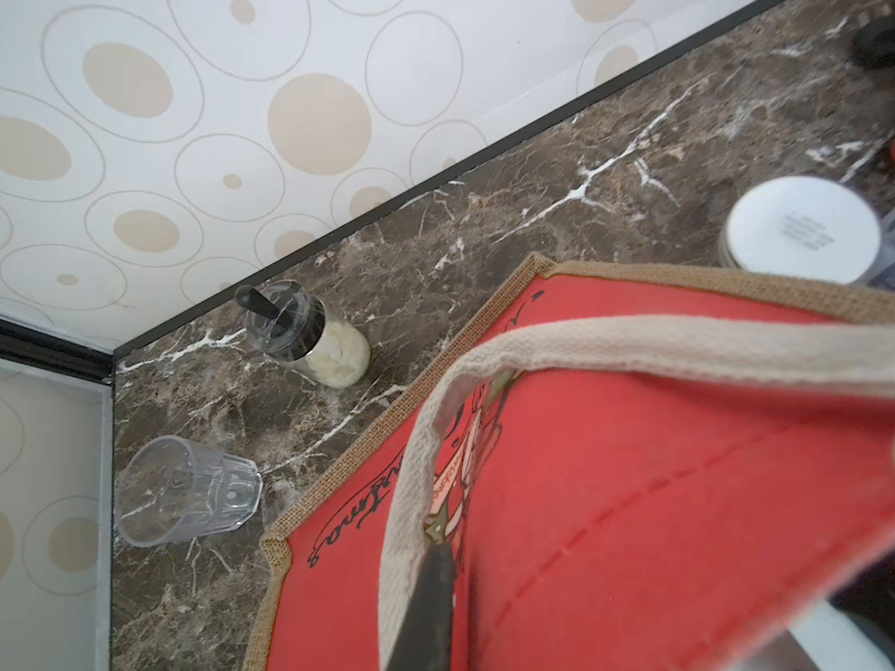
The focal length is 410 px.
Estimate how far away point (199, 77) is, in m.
0.353
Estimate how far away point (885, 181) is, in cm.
35.2
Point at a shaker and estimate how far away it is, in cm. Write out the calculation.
Location: (294, 327)
Edge pixels: (278, 361), (322, 302)
Span in pixels = √((322 − 278)² + (361 − 302)²) = 74 px
True span ≈ 5.9 cm
Distance from the camera = focal length × true span / span in pixels = 410 × 5.9 / 74 = 32.7 cm
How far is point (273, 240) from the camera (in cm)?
51.4
